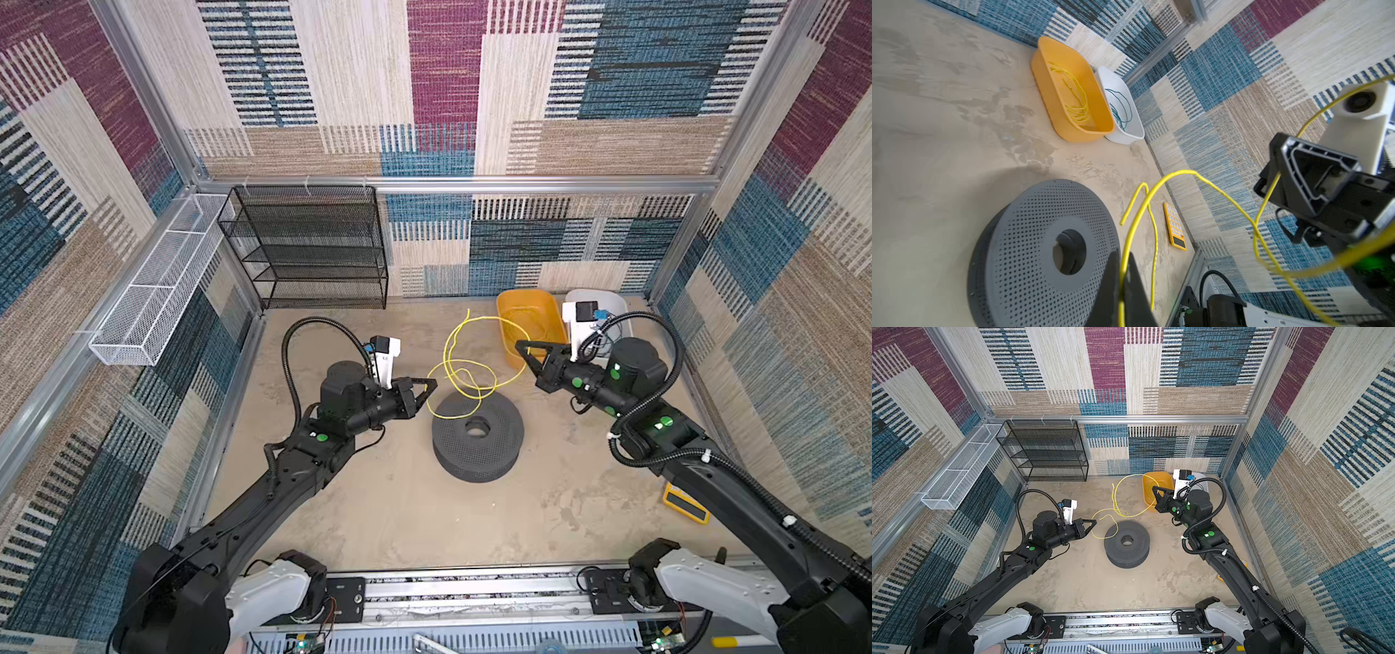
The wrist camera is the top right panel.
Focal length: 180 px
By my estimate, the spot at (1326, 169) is 17.6 cm from the camera.
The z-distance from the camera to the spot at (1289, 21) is 54.0 cm.
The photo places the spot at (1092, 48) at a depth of 61.8 cm.
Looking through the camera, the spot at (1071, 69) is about 53.2 cm away.
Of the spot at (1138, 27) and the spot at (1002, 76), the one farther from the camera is the spot at (1138, 27).
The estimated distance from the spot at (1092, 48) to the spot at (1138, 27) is 17.1 cm.
